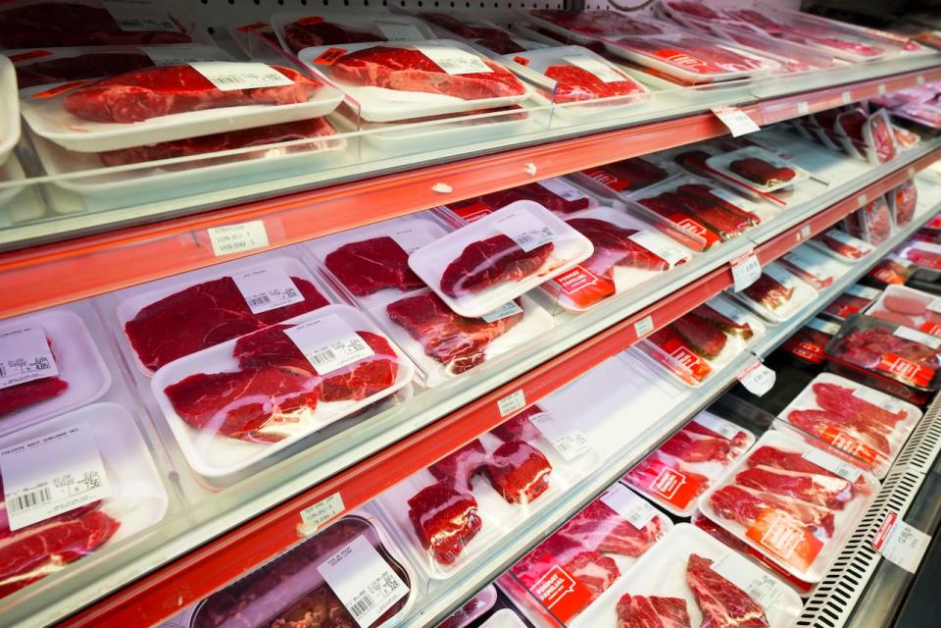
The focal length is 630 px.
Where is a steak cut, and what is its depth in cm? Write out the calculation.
Pixel: (176, 94)
Endpoints: (63, 100), (320, 86)
Span in pixels = sqrt((320 - 63)^2 + (100 - 86)^2) = 257 px
Actual span ≈ 16.5 cm
Distance from the camera = focal length * actual span / span in pixels = 630 * 16.5 / 257 = 40.4 cm
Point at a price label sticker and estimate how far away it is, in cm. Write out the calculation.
Pixel: (240, 75)
Endpoints: (189, 65), (293, 81)
Span in pixels = sqrt((293 - 189)^2 + (81 - 65)^2) = 105 px
Actual span ≈ 7.3 cm
Distance from the camera = focal length * actual span / span in pixels = 630 * 7.3 / 105 = 43.8 cm
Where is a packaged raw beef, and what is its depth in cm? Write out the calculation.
Pixel: (274, 388)
Endpoints: (171, 429), (392, 344)
Span in pixels = sqrt((392 - 171)^2 + (429 - 344)^2) = 237 px
Actual span ≈ 19.9 cm
Distance from the camera = focal length * actual span / span in pixels = 630 * 19.9 / 237 = 52.9 cm
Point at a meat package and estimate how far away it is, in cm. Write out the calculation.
Pixel: (173, 103)
Endpoints: (23, 115), (337, 91)
Span in pixels = sqrt((337 - 23)^2 + (115 - 91)^2) = 315 px
Actual span ≈ 20.3 cm
Distance from the camera = focal length * actual span / span in pixels = 630 * 20.3 / 315 = 40.6 cm
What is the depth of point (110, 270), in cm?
36.5
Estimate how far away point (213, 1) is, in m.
0.62
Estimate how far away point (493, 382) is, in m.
0.61
